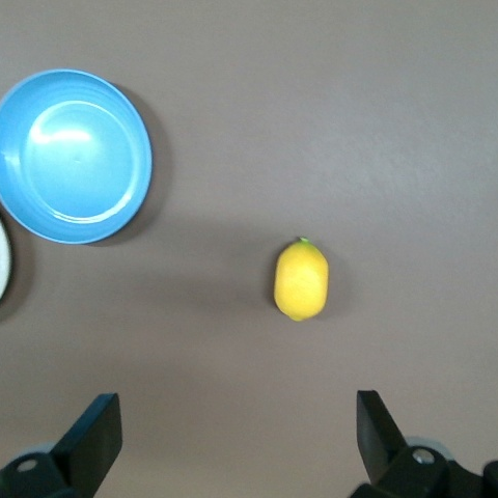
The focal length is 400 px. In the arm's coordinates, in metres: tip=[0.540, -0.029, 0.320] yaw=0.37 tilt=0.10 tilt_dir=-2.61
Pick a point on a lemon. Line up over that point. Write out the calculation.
Lemon: pixel (301, 272)
Spot straight below the gripper: (278, 271)
Gap right in the picture ≈ 0.024 m
Gap up in the picture ≈ 0.001 m
Picture right, in the arm's axes = (cos(yaw), sin(yaw)) = (cos(0.37), sin(0.37)) = (0.932, 0.362)
Picture up, in the arm's axes = (-sin(yaw), cos(yaw)) = (-0.362, 0.932)
Move = gap right * picture right + gap up * picture up = 0.024 * (0.932, 0.362) + 0.001 * (-0.362, 0.932) = (0.022, 0.010) m
New position = tip + move = (0.540, -0.029) + (0.022, 0.010) = (0.562, -0.019) m
Distance to move = sqrt(0.022^2 + 0.010^2) = 0.024 m
Lined up before the move (within 0.02 m)? 0.024 >= 0.02, so no
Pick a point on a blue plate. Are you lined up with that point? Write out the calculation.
Blue plate: pixel (71, 156)
Spot straight below the gripper: (278, 271)
Gap right in the picture ≈ -0.251 m
Gap up in the picture ≈ 0.134 m
Picture right, in the arm's axes = (cos(yaw), sin(yaw)) = (cos(0.37), sin(0.37)) = (0.932, 0.362)
Picture up, in the arm's axes = (-sin(yaw), cos(yaw)) = (-0.362, 0.932)
Move = gap right * picture right + gap up * picture up = -0.251 * (0.932, 0.362) + 0.134 * (-0.362, 0.932) = (-0.282, 0.034) m
New position = tip + move = (0.540, -0.029) + (-0.282, 0.034) = (0.258, 0.005) m
Distance to move = sqrt((-0.282)^2 + 0.034^2) = 0.284 m
Lined up (within 0.02 m)? 0.284 >= 0.02, so no
